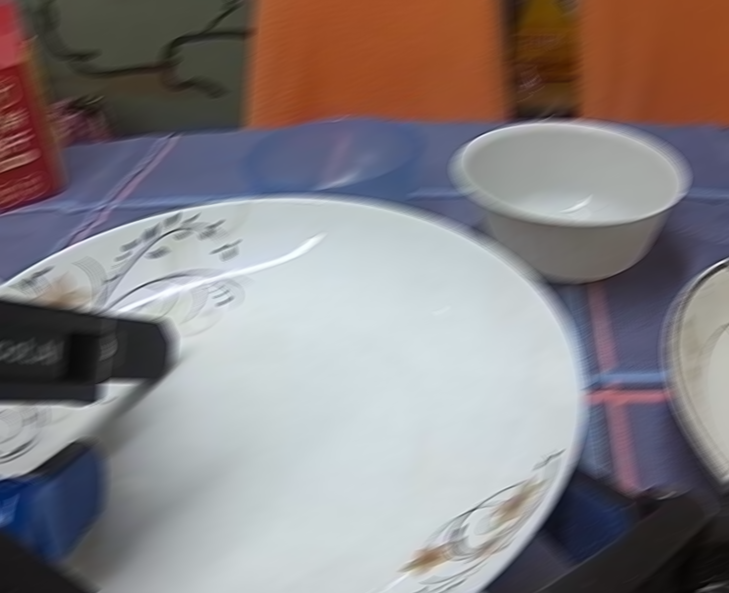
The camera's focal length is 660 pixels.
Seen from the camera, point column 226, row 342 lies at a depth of 18.5 cm.
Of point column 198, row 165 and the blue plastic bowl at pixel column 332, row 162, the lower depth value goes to the blue plastic bowl at pixel column 332, row 162.
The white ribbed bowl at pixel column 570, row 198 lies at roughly 34.3 cm from the camera.
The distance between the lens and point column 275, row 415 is 16.8 cm.
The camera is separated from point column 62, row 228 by 40.4 cm.
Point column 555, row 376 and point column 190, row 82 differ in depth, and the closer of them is point column 555, row 376.
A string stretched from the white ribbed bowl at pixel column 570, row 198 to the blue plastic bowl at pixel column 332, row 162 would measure 13.9 cm.
